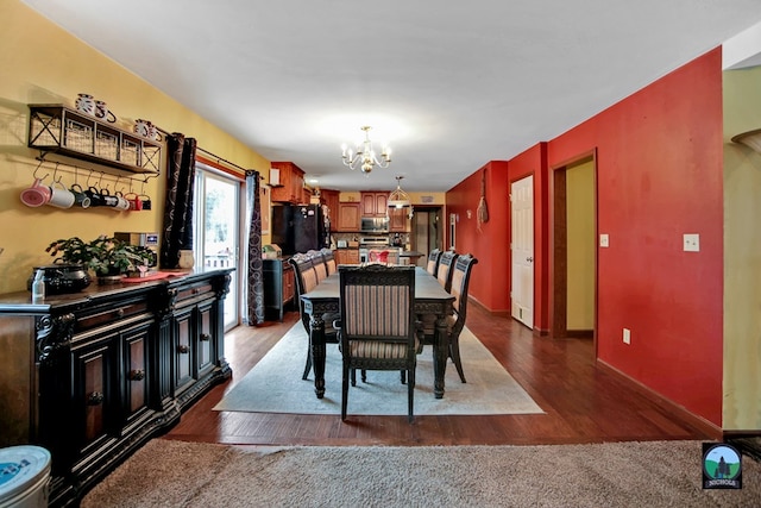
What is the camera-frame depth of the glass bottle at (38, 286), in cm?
155.2
